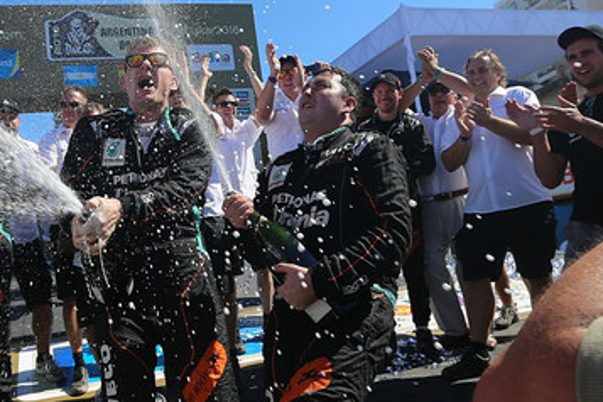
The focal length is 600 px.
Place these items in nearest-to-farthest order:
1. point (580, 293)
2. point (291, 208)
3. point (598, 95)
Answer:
point (580, 293), point (291, 208), point (598, 95)

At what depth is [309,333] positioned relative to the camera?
8.20ft

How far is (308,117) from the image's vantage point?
301 cm

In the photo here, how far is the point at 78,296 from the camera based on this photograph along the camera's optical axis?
4310 mm

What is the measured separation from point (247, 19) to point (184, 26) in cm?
252

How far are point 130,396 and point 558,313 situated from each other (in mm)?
2217

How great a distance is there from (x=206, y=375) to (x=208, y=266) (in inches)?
20.9

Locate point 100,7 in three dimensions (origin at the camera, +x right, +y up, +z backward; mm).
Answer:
(-7906, 7583, -22460)

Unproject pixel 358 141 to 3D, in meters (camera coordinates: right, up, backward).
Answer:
(0.24, 0.28, -2.83)

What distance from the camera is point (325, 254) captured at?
2.70 metres

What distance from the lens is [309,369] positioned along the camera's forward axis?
2.40m

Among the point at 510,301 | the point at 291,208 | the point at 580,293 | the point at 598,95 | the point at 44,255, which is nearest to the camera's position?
the point at 580,293

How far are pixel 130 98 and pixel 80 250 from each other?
97 centimetres

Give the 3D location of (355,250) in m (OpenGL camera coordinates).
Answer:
(0.20, -0.20, -2.52)

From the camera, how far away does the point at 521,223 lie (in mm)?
4778

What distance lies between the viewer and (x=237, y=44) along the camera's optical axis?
2358 centimetres

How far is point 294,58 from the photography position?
5.16m

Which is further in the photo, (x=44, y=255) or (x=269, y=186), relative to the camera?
(x=44, y=255)

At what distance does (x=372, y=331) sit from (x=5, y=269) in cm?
323

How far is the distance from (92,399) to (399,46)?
14952mm

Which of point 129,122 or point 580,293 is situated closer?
point 580,293

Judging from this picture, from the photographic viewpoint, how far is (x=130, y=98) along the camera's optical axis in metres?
3.12

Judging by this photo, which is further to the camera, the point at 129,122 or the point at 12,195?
the point at 12,195
